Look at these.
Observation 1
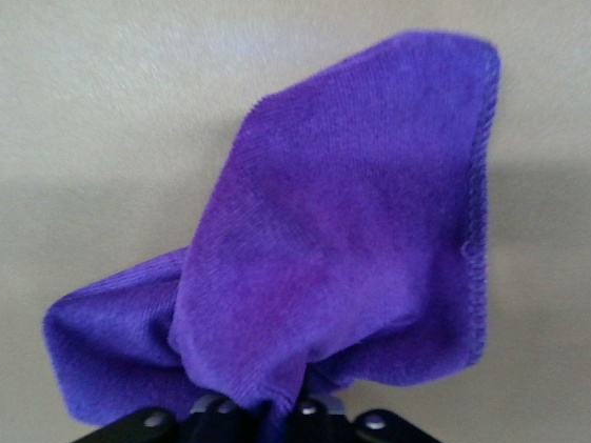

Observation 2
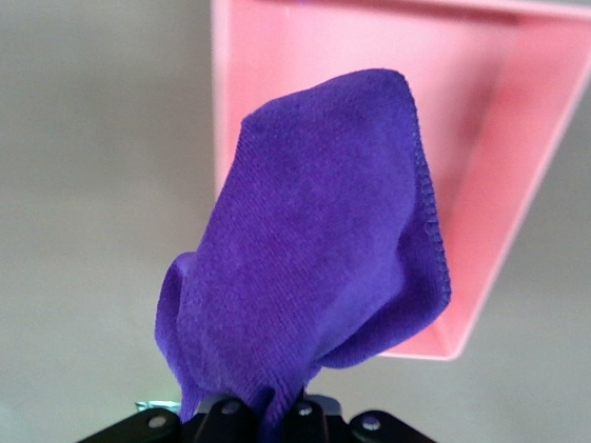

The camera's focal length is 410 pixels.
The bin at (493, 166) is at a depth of 35.9 cm.
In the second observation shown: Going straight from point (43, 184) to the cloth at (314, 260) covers 39.1 cm.
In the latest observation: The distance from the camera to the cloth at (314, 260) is 14.5 cm.
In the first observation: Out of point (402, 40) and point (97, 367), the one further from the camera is point (97, 367).
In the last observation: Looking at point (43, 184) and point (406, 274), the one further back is point (43, 184).
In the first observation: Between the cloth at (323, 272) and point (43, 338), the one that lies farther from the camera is point (43, 338).
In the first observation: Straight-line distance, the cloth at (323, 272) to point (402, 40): 7.9 cm.
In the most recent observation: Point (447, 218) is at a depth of 43.4 cm.
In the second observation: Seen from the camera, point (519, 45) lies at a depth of 33.2 cm.
